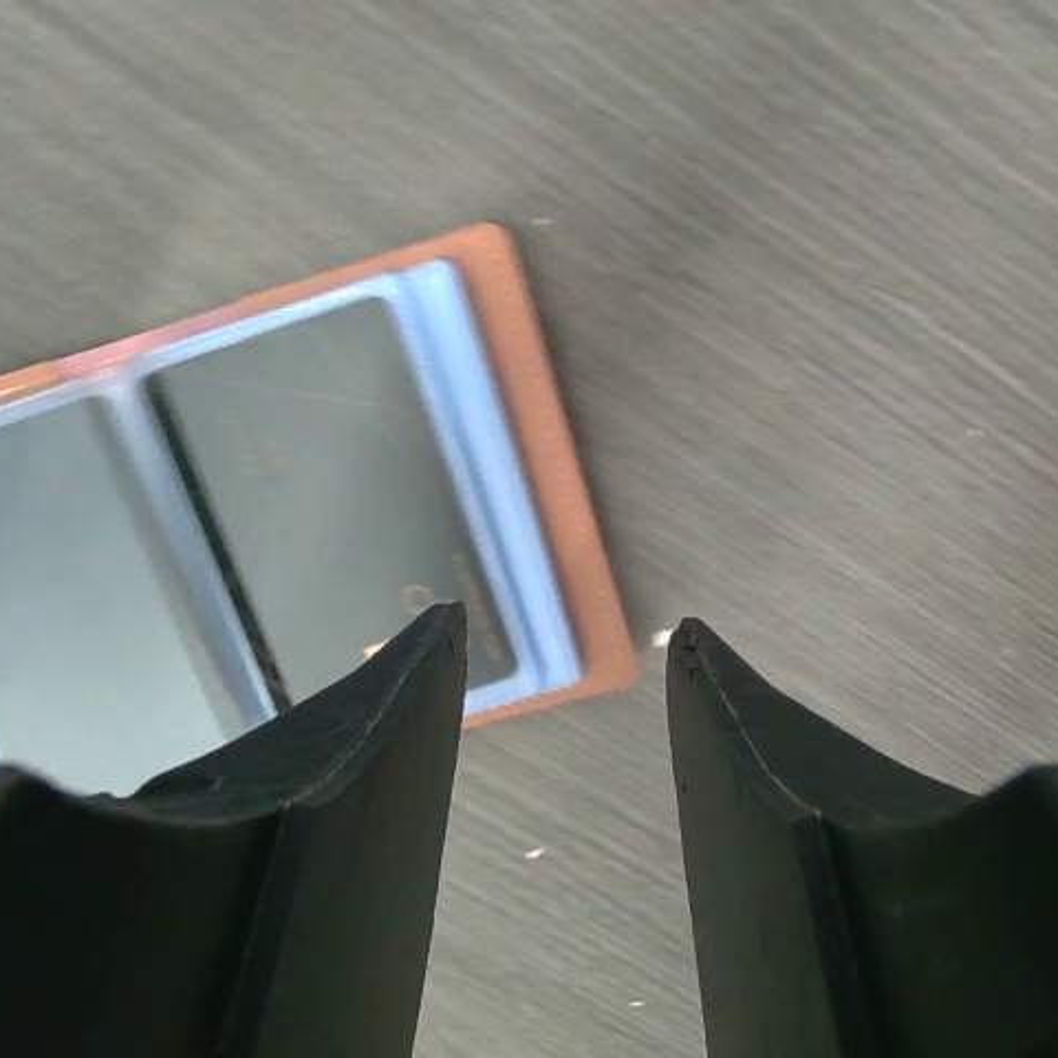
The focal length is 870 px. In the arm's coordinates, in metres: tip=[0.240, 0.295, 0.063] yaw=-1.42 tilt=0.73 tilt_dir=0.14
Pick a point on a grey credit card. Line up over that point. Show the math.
Grey credit card: pixel (298, 430)
Where the gripper would land: (563, 583)
Offset right in the picture ≈ -0.057 m
Offset up in the picture ≈ 0.033 m
Picture right, in the arm's axes = (cos(yaw), sin(yaw)) = (cos(-1.42), sin(-1.42)) = (0.150, -0.989)
Picture up, in the arm's axes = (-sin(yaw), cos(yaw)) = (0.989, 0.150)
Move = offset right × picture right + offset up × picture up = -0.057 × (0.150, -0.989) + 0.033 × (0.989, 0.150) = (0.024, 0.061) m
New position = tip + move = (0.240, 0.295) + (0.024, 0.061) = (0.264, 0.356) m
Distance to move = √(0.024² + 0.061²) = 0.066 m
Lined up to begin with (within 0.02 m)? 0.066 ≥ 0.02, so no
